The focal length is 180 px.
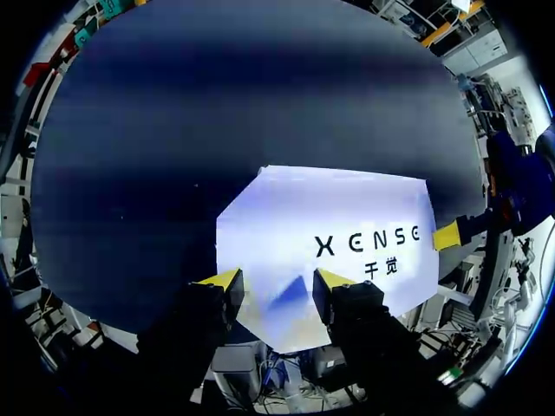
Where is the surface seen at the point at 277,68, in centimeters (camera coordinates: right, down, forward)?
(-0.2, -16.8, 18.3)

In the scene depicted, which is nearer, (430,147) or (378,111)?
(378,111)

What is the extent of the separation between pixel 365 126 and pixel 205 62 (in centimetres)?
22.2

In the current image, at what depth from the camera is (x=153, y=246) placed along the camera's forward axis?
15.3cm

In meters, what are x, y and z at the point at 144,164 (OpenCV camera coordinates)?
(-0.143, -0.042, 0.153)

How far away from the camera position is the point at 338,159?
191 millimetres

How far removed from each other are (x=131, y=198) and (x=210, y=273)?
0.117 metres

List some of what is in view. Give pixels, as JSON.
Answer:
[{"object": "box", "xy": [347, 235]}]

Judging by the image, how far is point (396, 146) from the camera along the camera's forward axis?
0.211m

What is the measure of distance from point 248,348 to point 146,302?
91.2 centimetres

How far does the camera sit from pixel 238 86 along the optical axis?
17.4cm

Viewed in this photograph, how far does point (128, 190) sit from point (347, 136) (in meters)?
0.255

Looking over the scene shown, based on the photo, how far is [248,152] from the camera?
0.572ft

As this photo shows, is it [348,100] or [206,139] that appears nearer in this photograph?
[206,139]

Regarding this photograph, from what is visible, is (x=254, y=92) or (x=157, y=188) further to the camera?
(x=254, y=92)

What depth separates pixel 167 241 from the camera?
157 millimetres

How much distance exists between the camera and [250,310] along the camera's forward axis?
117 mm

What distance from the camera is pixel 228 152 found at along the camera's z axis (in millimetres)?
171
